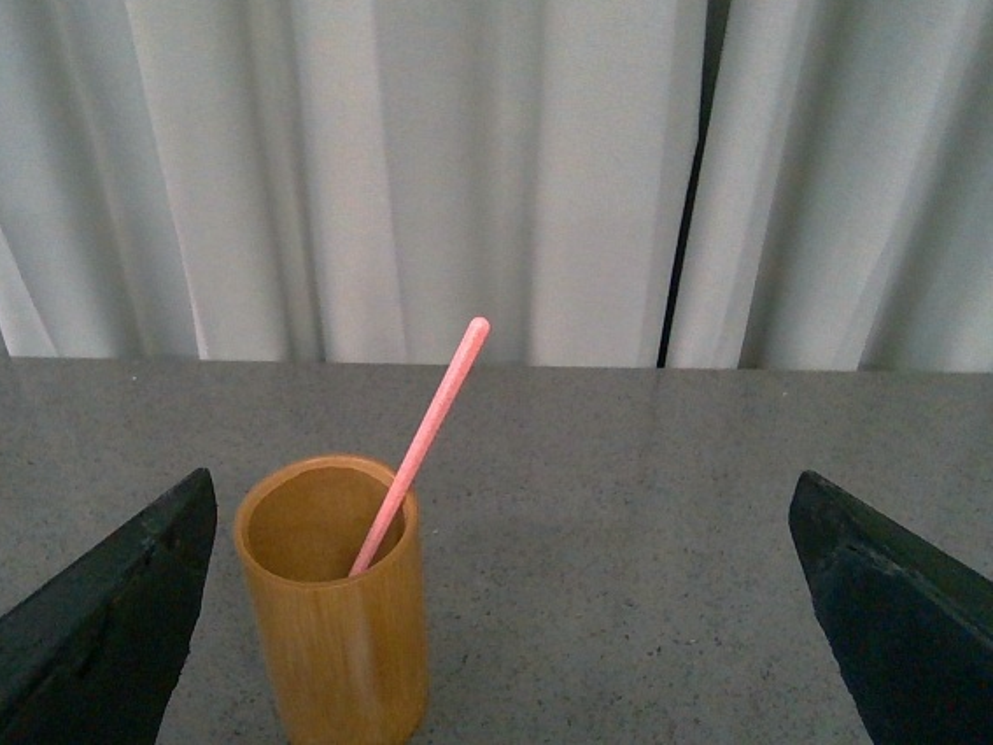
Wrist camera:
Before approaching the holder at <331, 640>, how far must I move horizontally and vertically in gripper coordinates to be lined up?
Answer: left 0.050 meters and down 0.186 meters
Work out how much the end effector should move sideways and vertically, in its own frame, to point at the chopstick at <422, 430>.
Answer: left 0.013 meters and down 0.122 meters
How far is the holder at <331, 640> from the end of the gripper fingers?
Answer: 0.222 meters
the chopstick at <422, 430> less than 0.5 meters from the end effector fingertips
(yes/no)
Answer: yes
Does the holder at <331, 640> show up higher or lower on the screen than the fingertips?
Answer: lower
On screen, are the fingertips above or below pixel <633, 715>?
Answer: above
